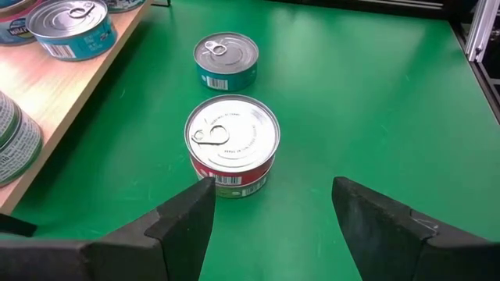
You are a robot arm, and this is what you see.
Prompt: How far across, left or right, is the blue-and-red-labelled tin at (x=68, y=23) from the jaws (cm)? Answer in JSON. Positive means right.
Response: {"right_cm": -22.1}

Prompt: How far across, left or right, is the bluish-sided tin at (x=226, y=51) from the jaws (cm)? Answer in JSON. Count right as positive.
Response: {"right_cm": -4.5}

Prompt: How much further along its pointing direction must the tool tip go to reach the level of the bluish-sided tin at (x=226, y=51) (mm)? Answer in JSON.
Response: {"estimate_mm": 263}

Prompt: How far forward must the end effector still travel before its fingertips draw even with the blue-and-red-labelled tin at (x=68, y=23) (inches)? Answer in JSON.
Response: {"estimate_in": 8.6}

